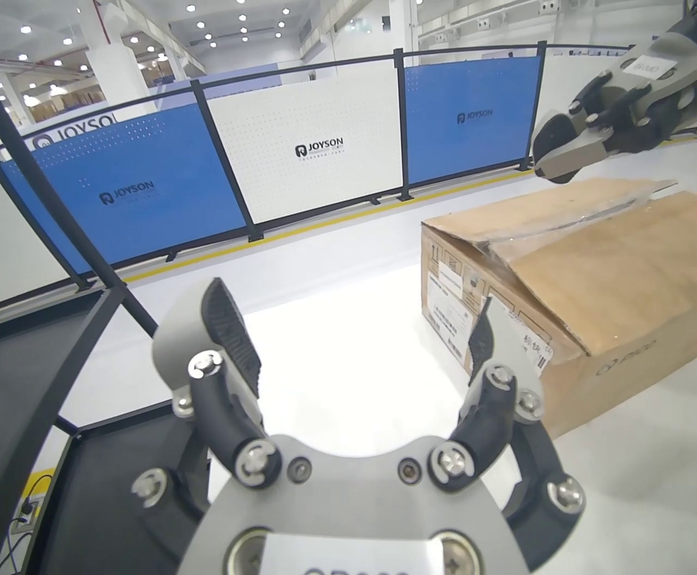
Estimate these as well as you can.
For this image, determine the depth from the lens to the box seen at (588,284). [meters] 0.198
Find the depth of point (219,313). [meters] 0.092
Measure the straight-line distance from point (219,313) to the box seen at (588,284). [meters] 0.257
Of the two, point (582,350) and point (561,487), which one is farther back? point (582,350)
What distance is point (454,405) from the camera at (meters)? 0.310
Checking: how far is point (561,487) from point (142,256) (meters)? 2.845
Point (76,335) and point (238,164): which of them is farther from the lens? point (238,164)
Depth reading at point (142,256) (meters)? 2.169
